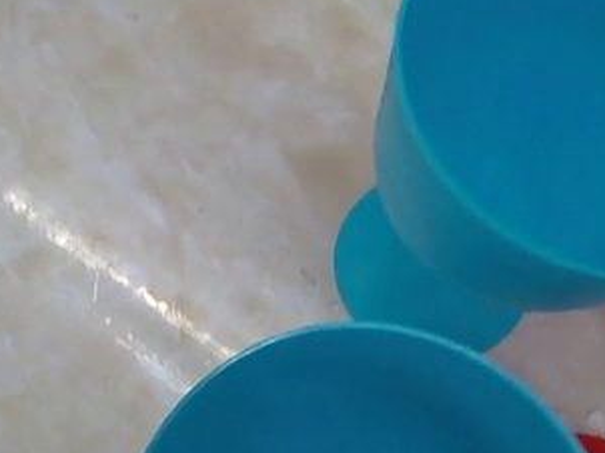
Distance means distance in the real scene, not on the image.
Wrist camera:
Operator: how far is it point column 347, row 335 to point column 459, row 327
Robot: I'd say 163 mm.
Operator: Of the two, point column 347, row 335 and point column 359, row 251, which is closest to the camera?
Robot: Point column 347, row 335, by the look of it.
Operator: How much farther than point column 487, row 261 is point column 293, row 35 from the camera?
Robot: It's 176 mm deeper.
Operator: Would you say point column 105, row 167 or point column 503, row 201 is farther from the camera?
Robot: Point column 105, row 167, it's more distant.
Operator: i need the depth for point column 459, row 327
Robot: The depth is 304 mm.
Operator: need distance point column 359, row 251 to point column 503, row 201
Robot: 96 mm or so.
Operator: How far is it from point column 105, row 167 over to point column 293, row 35?
Robot: The distance is about 98 mm.
